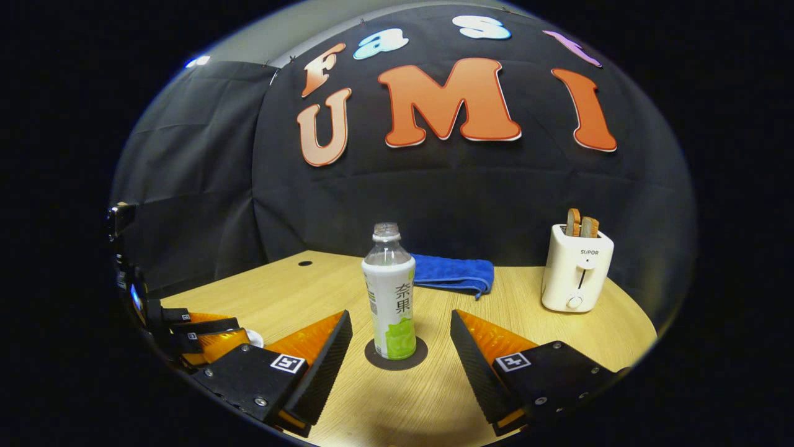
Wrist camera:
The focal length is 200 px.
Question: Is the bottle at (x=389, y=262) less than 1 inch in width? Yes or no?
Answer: no

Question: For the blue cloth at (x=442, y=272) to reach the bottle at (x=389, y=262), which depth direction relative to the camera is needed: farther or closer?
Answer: closer

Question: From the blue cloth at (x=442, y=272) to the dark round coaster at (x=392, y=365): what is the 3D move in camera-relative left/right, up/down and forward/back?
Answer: left: 4.4 inches, down: 3.7 inches, back: 9.6 inches

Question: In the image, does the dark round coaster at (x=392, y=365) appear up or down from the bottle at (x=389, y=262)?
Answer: down

